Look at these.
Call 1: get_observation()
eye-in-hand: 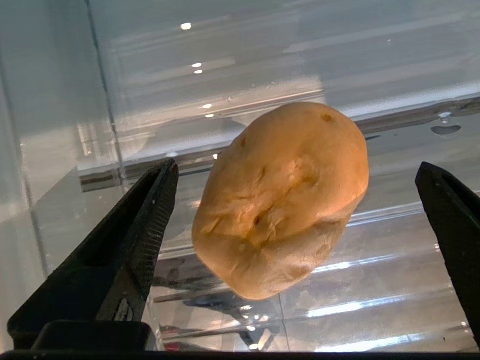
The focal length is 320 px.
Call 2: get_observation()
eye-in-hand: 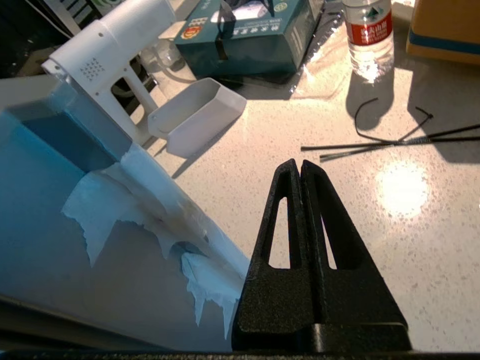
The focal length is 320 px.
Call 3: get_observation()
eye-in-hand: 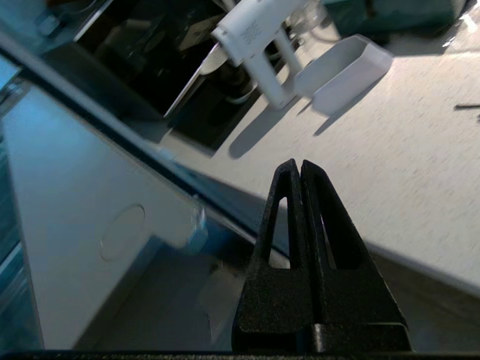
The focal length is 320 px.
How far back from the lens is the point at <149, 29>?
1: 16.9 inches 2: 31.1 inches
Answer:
2: 31.1 inches
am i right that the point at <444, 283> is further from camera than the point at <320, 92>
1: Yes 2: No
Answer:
2: No
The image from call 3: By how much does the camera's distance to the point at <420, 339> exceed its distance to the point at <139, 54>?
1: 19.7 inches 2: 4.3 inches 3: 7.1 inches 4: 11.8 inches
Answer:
3: 7.1 inches
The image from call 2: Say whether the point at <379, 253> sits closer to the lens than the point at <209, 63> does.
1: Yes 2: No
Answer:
1: Yes
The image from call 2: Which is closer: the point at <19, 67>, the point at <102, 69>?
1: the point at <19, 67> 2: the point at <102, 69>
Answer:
2: the point at <102, 69>
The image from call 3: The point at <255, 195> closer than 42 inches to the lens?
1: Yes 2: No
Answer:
1: Yes
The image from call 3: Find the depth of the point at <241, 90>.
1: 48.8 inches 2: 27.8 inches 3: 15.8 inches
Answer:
2: 27.8 inches
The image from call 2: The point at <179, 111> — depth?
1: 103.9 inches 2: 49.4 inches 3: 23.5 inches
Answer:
3: 23.5 inches
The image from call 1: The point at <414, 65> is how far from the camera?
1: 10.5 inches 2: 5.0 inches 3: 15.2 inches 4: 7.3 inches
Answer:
4: 7.3 inches
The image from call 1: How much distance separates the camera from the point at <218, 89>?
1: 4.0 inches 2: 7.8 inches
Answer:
2: 7.8 inches
